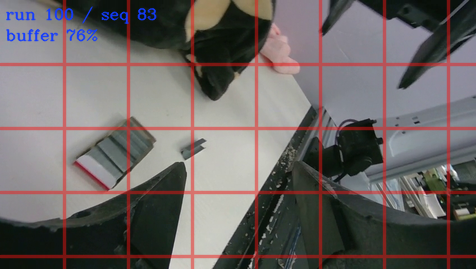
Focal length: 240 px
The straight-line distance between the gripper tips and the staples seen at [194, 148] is 17.1 cm.
